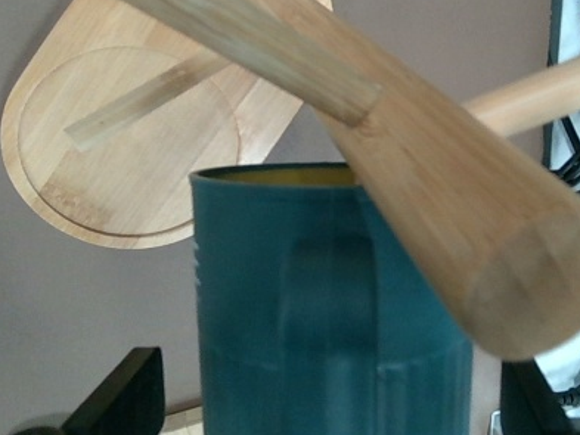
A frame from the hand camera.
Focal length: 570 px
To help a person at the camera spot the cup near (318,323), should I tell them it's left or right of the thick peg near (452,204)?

left

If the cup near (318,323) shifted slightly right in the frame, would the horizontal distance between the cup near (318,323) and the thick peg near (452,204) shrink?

yes

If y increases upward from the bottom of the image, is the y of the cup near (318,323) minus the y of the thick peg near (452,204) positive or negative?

negative

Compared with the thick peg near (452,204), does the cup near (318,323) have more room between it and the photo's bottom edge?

no

